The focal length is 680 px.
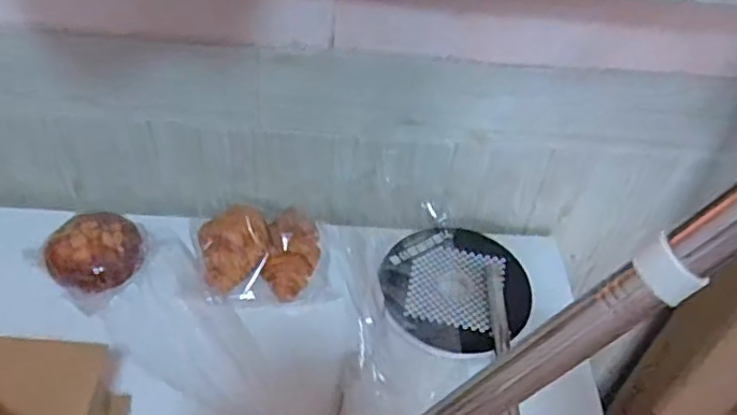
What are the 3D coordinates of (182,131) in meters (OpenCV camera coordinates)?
(-0.212, -0.086, 0.774)

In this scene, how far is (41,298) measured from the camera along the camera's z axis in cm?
74.6

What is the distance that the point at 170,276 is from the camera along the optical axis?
0.76 m

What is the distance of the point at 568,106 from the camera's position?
2.448 ft

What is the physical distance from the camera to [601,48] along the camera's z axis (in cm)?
70.8

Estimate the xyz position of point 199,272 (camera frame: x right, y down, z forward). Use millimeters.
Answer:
(-191, 73, 765)

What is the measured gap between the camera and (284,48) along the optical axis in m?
0.70

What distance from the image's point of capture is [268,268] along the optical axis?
78.5cm

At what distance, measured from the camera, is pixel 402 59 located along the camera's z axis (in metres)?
0.70

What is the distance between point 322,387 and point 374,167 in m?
0.27

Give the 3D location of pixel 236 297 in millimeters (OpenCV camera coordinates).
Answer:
(-147, 100, 756)

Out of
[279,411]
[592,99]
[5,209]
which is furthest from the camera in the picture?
[5,209]

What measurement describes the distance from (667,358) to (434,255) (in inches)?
16.81

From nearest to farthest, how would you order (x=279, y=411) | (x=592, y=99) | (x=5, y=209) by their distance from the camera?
(x=279, y=411) < (x=592, y=99) < (x=5, y=209)

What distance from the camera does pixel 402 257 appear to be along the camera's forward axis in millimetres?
817

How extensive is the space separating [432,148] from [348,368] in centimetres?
27.3

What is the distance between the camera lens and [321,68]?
708mm

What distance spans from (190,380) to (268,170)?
0.861 feet

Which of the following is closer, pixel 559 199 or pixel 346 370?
pixel 346 370

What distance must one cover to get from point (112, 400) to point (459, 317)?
0.38m

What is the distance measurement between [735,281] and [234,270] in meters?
0.63

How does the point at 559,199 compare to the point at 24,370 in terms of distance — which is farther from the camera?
the point at 559,199

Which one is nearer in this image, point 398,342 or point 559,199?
point 398,342
